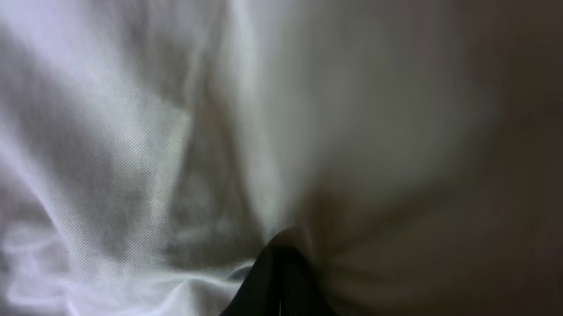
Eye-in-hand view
Point x=100, y=203 appears at a camera distance of eleven centimetres.
Point x=397, y=276 lies at roughly eight centimetres from the camera.
Point x=277, y=219 lies at roughly ten centimetres from the camera.
The actual distance between point x=148, y=180 and point x=251, y=22 is close to six centimetres.
As the crow flies, point x=100, y=203 to point x=277, y=219 is seven centimetres.
The actual distance between point x=271, y=204 and point x=234, y=79 is close to four centimetres.
